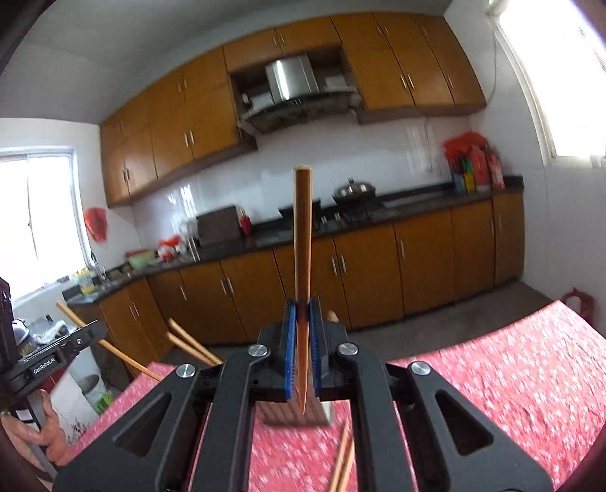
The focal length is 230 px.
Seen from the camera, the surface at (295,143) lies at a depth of 1.87 meters.
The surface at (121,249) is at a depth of 1.96 meters.
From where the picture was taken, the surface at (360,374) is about 0.06 meters away.
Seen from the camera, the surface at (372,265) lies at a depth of 1.43 meters.
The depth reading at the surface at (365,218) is 1.46 meters.
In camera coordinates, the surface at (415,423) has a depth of 0.05 meters.
